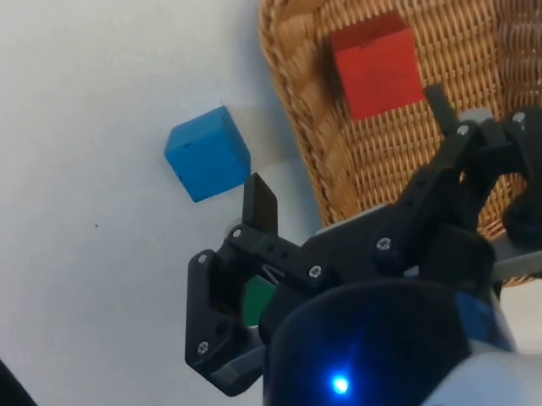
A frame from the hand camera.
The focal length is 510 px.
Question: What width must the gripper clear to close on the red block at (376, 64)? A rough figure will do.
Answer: Something like 5 cm.

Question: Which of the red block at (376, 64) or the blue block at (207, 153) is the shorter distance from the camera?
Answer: The red block, I think.

